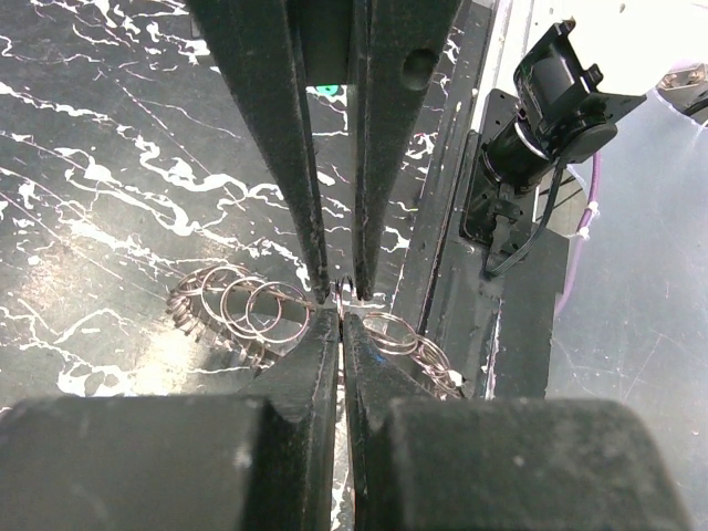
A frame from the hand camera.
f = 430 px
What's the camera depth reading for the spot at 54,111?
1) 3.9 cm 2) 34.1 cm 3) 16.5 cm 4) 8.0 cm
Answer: 2
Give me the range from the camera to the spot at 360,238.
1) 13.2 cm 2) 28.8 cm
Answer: 1
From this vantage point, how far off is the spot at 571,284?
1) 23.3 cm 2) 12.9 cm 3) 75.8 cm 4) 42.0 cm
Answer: 4
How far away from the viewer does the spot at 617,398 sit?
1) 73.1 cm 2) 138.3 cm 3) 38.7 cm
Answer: 3
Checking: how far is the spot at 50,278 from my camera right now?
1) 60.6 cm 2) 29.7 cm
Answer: 2
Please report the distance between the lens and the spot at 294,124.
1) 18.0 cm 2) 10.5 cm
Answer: 2
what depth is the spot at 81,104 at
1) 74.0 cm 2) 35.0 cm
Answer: 2
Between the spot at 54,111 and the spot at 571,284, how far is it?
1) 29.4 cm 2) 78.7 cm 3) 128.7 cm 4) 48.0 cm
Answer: 4
